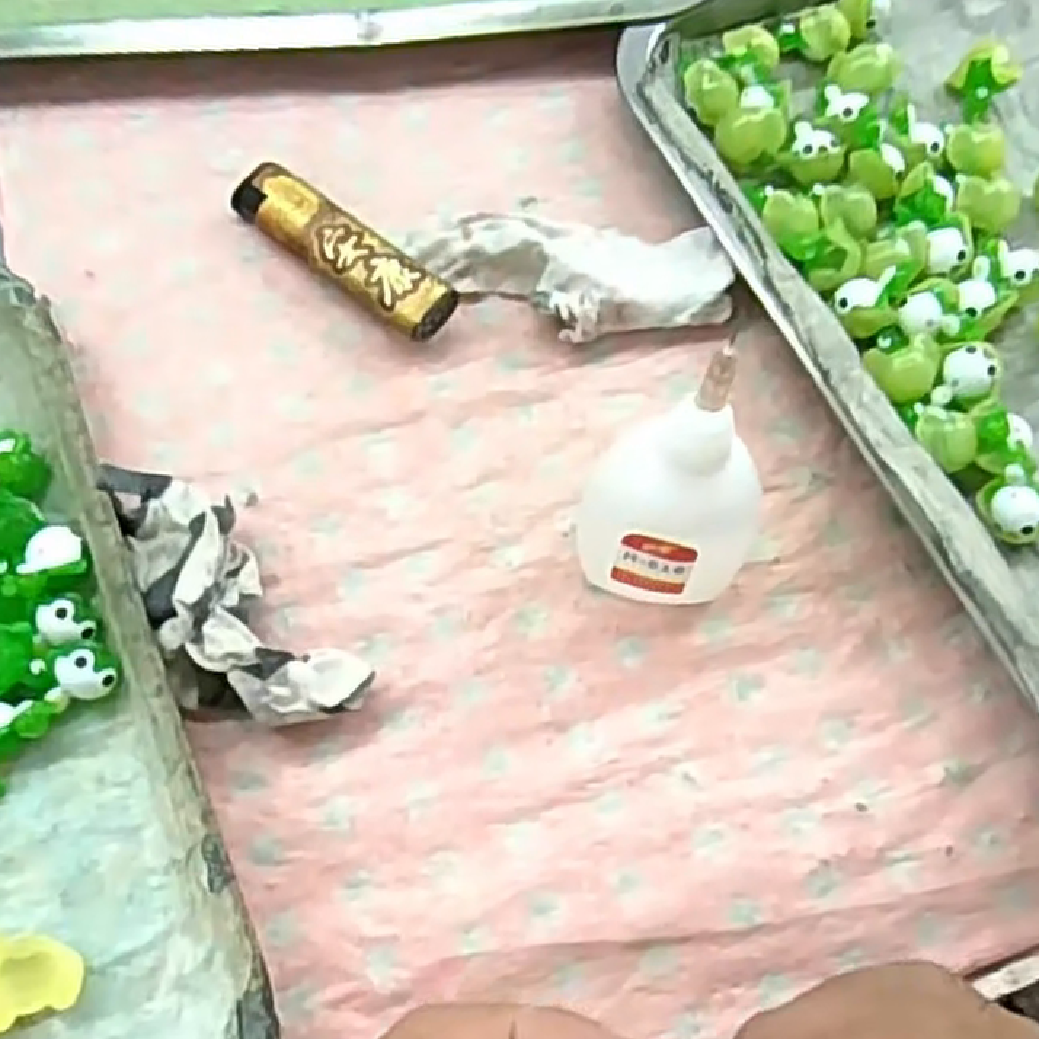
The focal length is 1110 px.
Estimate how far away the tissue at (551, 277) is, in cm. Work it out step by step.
Endpoints: (405, 250), (735, 277)
True size ~ 10.0 cm
Size in pixels = sqrt((735 - 405)**2 + (277 - 250)**2) = 331 px
Depth = focal length * true size / size in pixels = 1110 * 10.0 / 331 = 33.5 cm
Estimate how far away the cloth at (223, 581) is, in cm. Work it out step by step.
Endpoints: (101, 464), (317, 720)
True size ~ 8.7 cm
Size in pixels = sqrt((317 - 101)**2 + (720 - 464)**2) = 335 px
Depth = focal length * true size / size in pixels = 1110 * 8.7 / 335 = 28.8 cm
